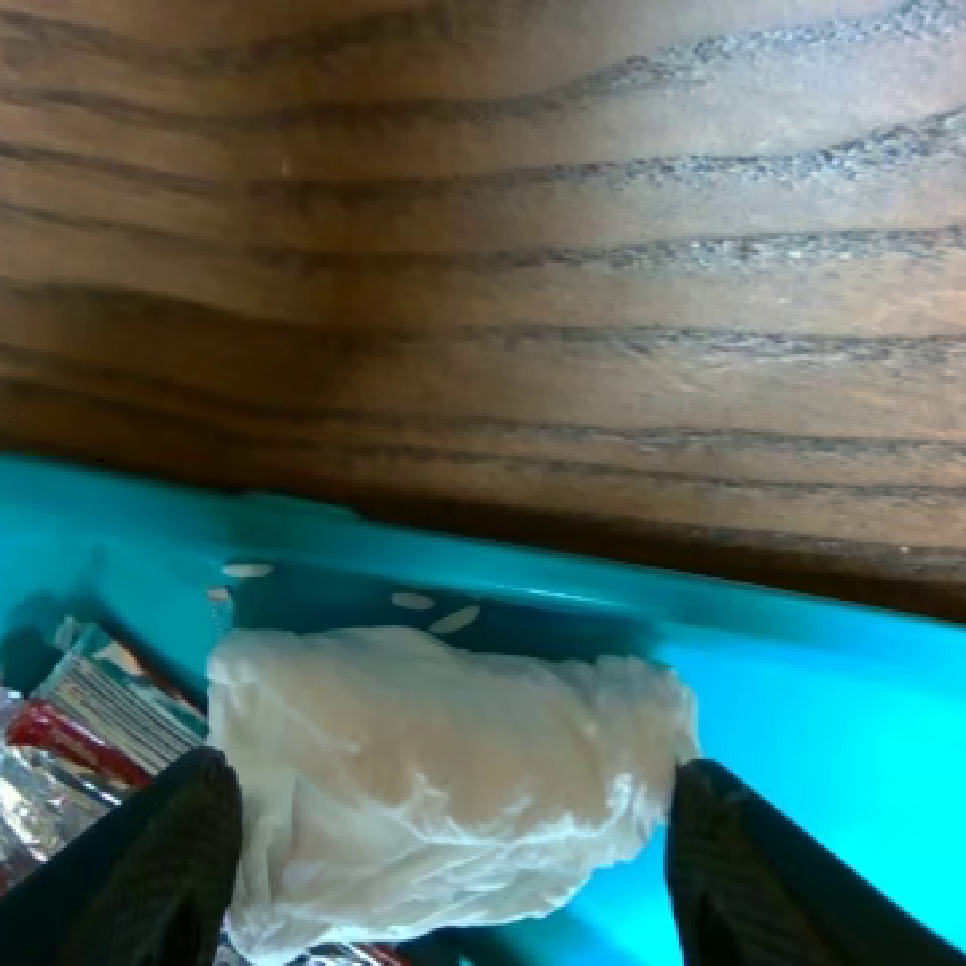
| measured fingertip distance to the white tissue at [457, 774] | 0.003 m |
